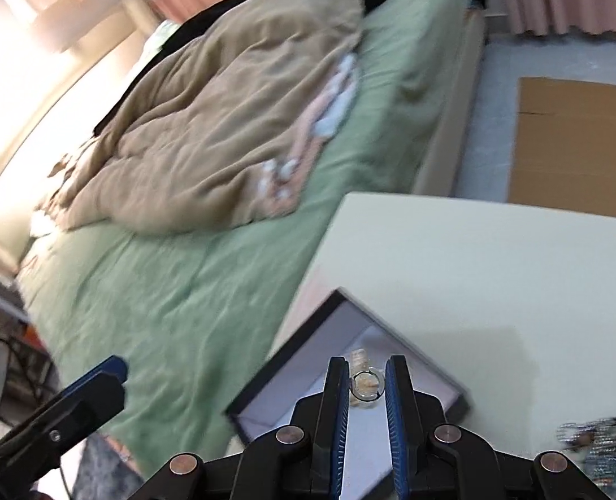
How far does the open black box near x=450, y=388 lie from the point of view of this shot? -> 15.3 cm.
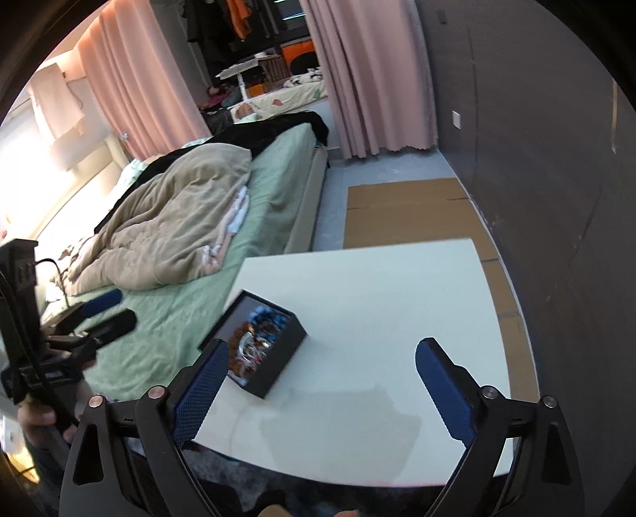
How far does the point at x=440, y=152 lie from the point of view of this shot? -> 148.8 cm.
